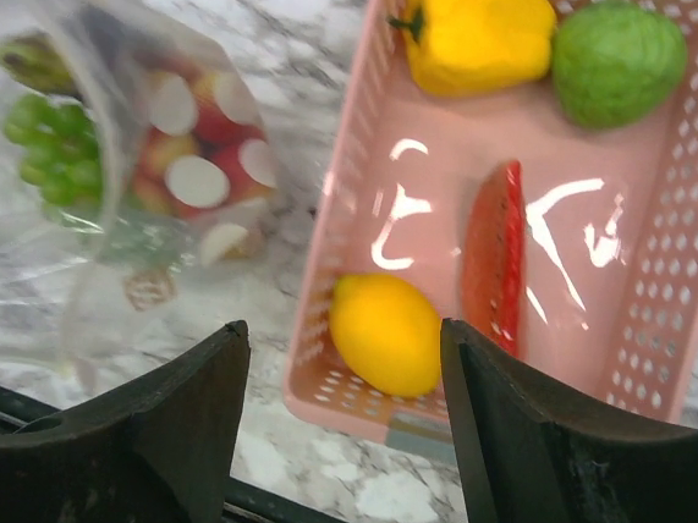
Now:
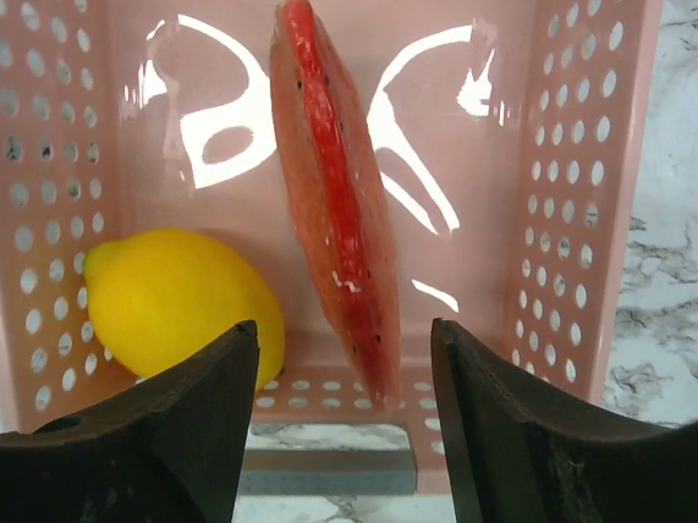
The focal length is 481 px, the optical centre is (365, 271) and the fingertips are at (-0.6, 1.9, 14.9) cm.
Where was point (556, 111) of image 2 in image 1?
[660, 251]
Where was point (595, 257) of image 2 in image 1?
[677, 350]
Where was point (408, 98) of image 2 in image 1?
[558, 223]
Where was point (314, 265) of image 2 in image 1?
[474, 319]
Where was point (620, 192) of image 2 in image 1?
out of view
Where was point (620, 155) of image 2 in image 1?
out of view
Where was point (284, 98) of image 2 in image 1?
[483, 210]
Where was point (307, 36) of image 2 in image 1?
[515, 180]
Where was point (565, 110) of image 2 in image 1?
[666, 252]
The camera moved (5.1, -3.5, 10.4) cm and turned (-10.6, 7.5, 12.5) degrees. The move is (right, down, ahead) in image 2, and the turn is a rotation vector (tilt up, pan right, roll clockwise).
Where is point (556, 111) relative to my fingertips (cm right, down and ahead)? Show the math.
In image 1: (660, 251)
Lens distortion: small, but the shift is too small to rely on once the turn is undone
Depth ≈ 19.5 cm
Right of the camera = (x - centre x) × depth / focal length = (556 - 365) × 19.5 / 481 = 7.7 cm
Down from the camera = (y - centre y) × depth / focal length = (111 - 271) × 19.5 / 481 = -6.5 cm
From the fingertips = (right, down, depth) - fingertips = (7.7, -6.5, 19.5) - (-0.6, 1.9, 14.9) = (8.3, -8.4, 4.6) cm
Between the fingers? no
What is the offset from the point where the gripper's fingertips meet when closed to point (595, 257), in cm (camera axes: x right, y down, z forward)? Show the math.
In image 1: (677, 350)
Lens distortion: small
Without the rotation = (677, 350) rotated by (10.6, -7.5, -12.5) degrees = (594, 201)
Parallax in y = 201 - 257 = -56 px
Pixels from centre = 201 - 271 = -70 px
Depth = (focal length × move down - pixels from centre × move ahead) / parallax = (481 × (-3.5) - (-70) × 10.4) / (-56) = (-1683.5 - (-728)) / (-56) = -955.5 / (-56) = 17.1 cm
Right of the camera = (x - centre x) × depth / focal length = (595 - 365) × 17.1 / 481 = 8.2 cm
Down from the camera = (y - centre y) × depth / focal length = (257 - 271) × 17.1 / 481 = -0.5 cm
From the fingertips = (right, down, depth) - fingertips = (8.2, -0.5, 17.1) - (-0.6, 1.9, 14.9) = (8.8, -2.4, 2.2) cm
Between the fingers? no
